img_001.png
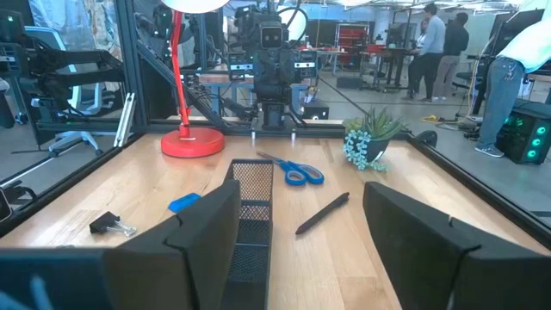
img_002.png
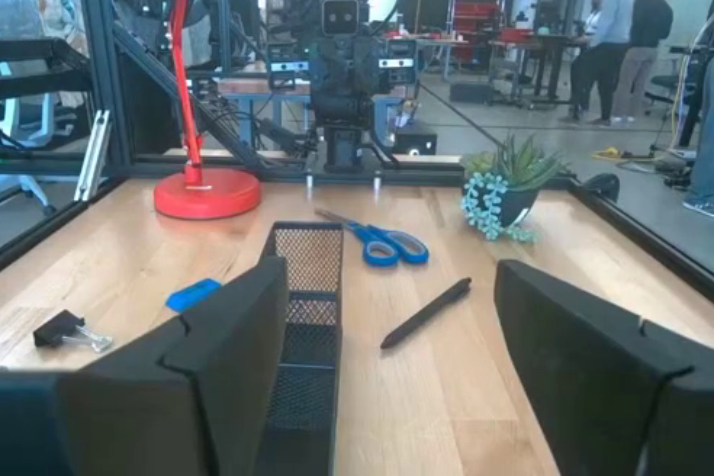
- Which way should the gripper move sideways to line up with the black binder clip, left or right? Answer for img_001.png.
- left
